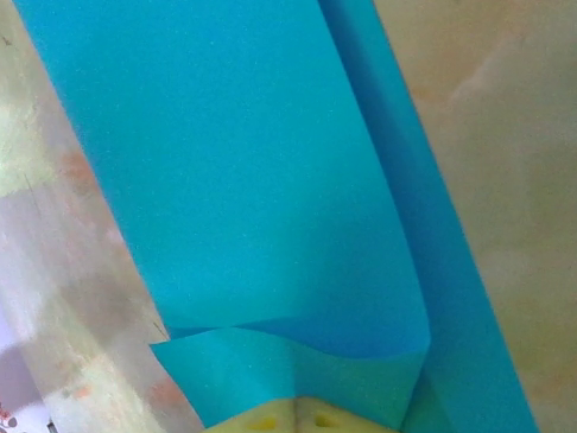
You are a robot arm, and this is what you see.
1. Give the depth of the spot at column 181, row 114 relative to the camera. A rough figure will do. Spell it out.
Eighty-eight millimetres.
2. Could you work out the distance between the spot at column 171, row 176 and the spot at column 59, row 179? A rough figure will do. Spell it out.
Ninety-two millimetres.
3. Where along the depth axis is the spot at column 159, row 176, counting from the camera? A rough figure will do. Spell it out.
One hundred three millimetres.
4. how about the spot at column 59, row 179, is it farther than 400 millimetres from the camera
No.
